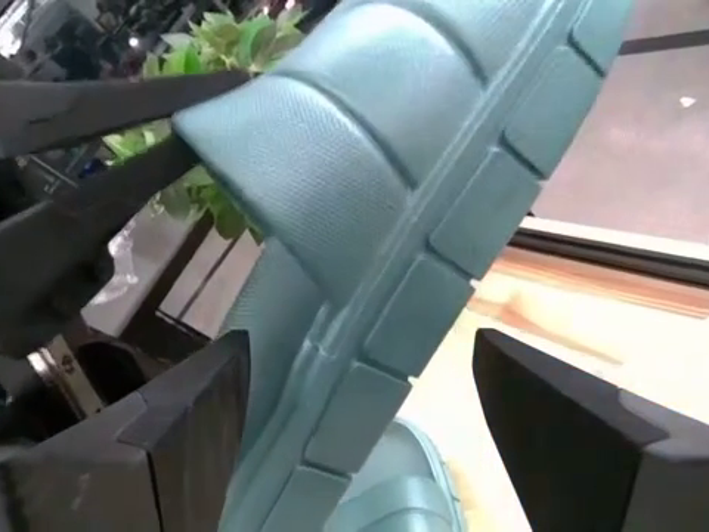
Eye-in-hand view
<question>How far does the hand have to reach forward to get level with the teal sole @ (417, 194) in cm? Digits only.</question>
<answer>0.8</answer>
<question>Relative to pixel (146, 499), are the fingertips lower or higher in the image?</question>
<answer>higher</answer>
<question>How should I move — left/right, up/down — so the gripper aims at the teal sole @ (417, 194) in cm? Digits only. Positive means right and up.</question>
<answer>[1.0, 3.4]</answer>
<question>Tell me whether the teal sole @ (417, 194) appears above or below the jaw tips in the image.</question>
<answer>above</answer>
